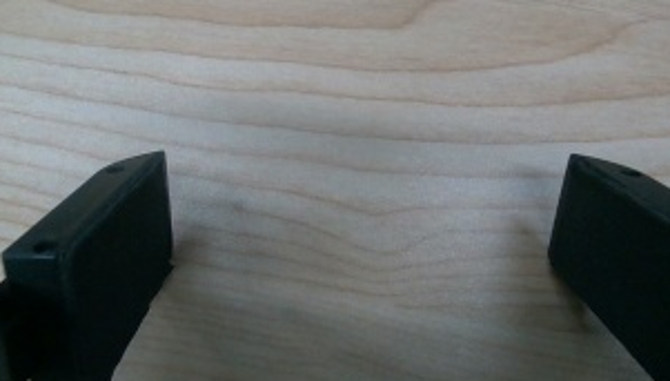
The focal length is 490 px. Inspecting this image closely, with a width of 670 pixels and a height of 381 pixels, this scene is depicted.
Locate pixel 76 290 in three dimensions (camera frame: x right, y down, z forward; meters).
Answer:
(-0.033, 0.013, 0.061)

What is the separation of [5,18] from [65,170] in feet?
0.180

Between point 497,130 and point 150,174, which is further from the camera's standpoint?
point 497,130

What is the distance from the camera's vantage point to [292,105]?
0.384 ft

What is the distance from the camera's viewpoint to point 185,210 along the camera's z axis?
10.5 cm

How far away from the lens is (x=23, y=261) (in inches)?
2.30

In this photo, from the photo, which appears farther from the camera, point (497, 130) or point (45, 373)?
point (497, 130)

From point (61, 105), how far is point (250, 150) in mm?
49

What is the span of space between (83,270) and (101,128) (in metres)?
0.061

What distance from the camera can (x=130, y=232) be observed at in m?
0.074

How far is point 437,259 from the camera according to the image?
0.337 feet

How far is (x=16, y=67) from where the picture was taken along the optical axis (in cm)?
11.9

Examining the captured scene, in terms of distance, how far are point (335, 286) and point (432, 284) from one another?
2.0 centimetres

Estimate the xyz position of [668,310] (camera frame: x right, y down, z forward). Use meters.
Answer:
(0.045, 0.016, 0.068)

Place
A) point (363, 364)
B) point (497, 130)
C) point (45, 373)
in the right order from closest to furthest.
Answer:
point (45, 373) → point (363, 364) → point (497, 130)

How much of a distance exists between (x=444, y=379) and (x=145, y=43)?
107 mm

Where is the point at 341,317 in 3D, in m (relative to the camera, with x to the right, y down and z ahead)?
(0.001, 0.025, 0.097)

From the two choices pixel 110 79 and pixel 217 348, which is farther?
pixel 110 79

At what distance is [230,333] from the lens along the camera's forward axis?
3.74 inches

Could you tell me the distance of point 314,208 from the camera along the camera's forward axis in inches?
4.18

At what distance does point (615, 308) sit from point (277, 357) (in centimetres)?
5.8

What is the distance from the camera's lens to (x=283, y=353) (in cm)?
9.4

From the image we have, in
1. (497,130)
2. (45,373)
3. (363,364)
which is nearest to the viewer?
(45,373)
